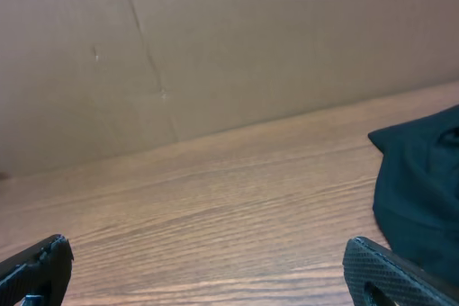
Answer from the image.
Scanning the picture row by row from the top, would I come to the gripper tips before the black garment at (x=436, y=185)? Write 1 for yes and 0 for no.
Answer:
0
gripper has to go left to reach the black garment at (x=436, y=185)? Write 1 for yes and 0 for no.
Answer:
0
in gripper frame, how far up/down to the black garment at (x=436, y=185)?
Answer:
9.9 cm down
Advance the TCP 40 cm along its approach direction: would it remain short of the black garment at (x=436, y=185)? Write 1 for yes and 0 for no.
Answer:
0
